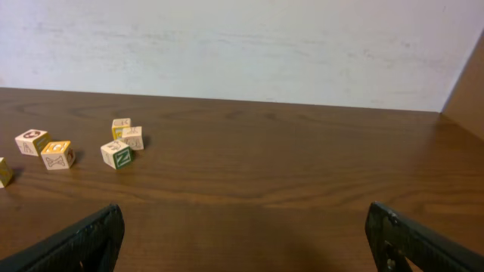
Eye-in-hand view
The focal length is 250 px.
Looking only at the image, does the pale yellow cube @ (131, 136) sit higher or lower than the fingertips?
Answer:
Higher
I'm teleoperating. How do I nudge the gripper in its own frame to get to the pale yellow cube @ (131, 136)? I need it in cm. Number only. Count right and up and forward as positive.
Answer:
(-17.4, -9.3, 28.1)
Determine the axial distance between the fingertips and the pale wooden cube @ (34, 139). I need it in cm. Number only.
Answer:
25.2
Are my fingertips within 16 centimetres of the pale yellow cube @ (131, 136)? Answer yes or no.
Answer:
No
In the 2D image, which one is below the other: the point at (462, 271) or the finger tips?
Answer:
The point at (462, 271)
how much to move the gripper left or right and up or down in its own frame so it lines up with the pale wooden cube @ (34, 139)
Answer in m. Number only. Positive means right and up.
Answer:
(-0.308, -0.085)
